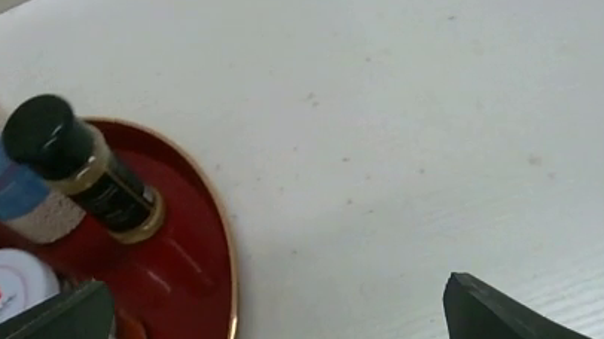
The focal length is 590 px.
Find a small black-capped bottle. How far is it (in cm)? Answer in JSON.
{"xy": [46, 139], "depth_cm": 28.7}
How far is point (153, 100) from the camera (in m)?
0.43
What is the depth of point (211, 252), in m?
0.35
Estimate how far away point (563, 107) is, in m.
0.33
